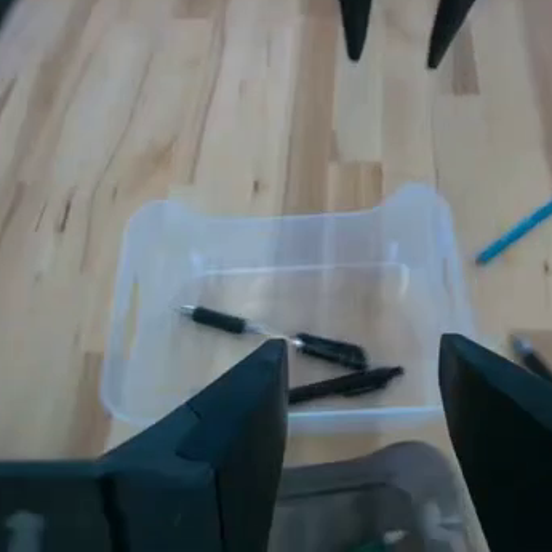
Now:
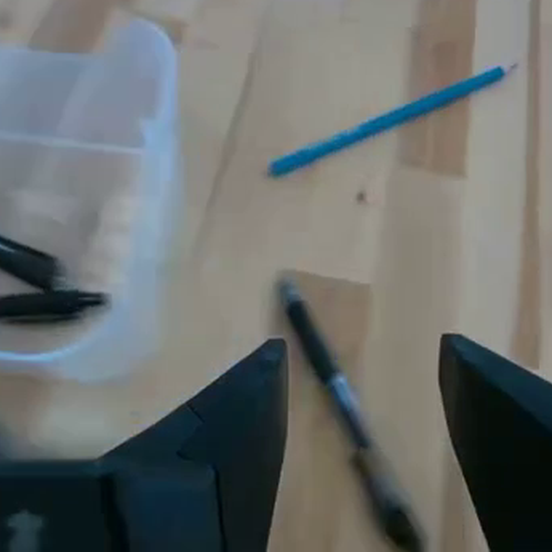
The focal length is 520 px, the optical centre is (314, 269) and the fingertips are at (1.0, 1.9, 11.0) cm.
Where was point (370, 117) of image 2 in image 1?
[536, 209]
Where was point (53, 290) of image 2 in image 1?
[367, 370]
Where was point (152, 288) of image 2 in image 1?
[436, 356]
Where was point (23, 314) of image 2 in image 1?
[353, 388]
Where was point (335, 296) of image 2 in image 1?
out of view
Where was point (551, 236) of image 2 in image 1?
out of view
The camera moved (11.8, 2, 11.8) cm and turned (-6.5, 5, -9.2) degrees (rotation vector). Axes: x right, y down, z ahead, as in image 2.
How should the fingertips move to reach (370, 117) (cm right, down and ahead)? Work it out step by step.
In image 1: (536, 209)
Lens distortion: small
With the camera's turn undone = (536, 209) rotated by (6.5, -5, 9.2) degrees = (498, 184)
Disparity in x = 498 - 370 = 128 px
Pixels from centre = 498 - 314 = 184 px
Depth = (focal length * move right - pixels from centre * move ahead) / disparity = (520 * 11.8 - 184 * 11.8) / 128 = (6136 - 2171.2) / 128 = 3964.8 / 128 = 31.0 cm
Right of the camera = (x - centre x) * depth / focal length = (370 - 314) * 31.0 / 520 = 3.3 cm
Down from the camera = (y - centre y) * depth / focal length = (117 - 269) * 31.0 / 520 = -9.1 cm
From the fingertips = (right, down, depth) - fingertips = (3.3, -9.1, 31.0) - (1.0, 1.9, 11.0) = (2.3, -11.0, 20.0) cm
Between the fingers? no
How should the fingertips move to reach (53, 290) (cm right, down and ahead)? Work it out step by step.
In image 1: (367, 370)
Lens distortion: small
With the camera's turn undone = (367, 370) rotated by (6.5, -5, 9.2) degrees = (309, 313)
Disparity in x = 309 - 53 = 256 px
Pixels from centre = 309 - 314 = -5 px
Depth = (focal length * move right - pixels from centre * move ahead) / disparity = (520 * 11.8 - (-5) * 11.8) / 256 = (6136 - (-59)) / 256 = 6195 / 256 = 24.2 cm
Right of the camera = (x - centre x) * depth / focal length = (53 - 314) * 24.2 / 520 = -12.1 cm
Down from the camera = (y - centre y) * depth / focal length = (290 - 269) * 24.2 / 520 = 1.0 cm
From the fingertips = (right, down, depth) - fingertips = (-12.1, 1.0, 24.2) - (1.0, 1.9, 11.0) = (-13.1, -0.9, 13.2) cm
Between the fingers? no
